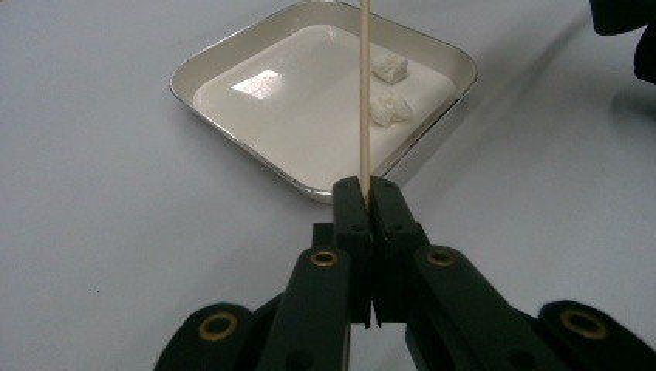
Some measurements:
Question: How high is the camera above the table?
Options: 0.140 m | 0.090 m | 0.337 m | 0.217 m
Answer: 0.140 m

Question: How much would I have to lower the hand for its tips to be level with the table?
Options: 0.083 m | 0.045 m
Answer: 0.045 m

